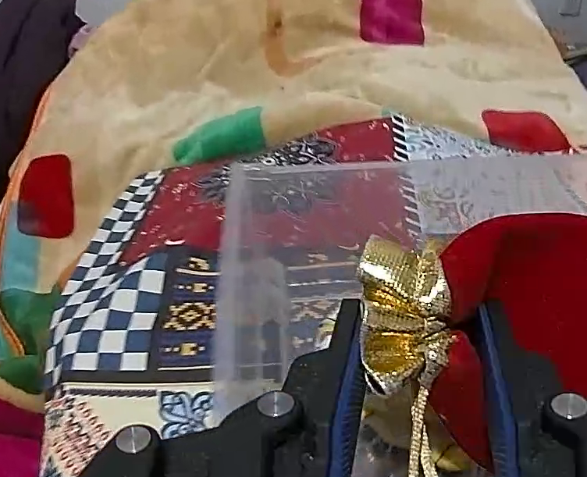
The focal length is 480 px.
Taking depth into account, what's the distance between pixel x=133, y=150 and the red pouch near x=549, y=305? (Unit: millimetres)
465 millimeters.
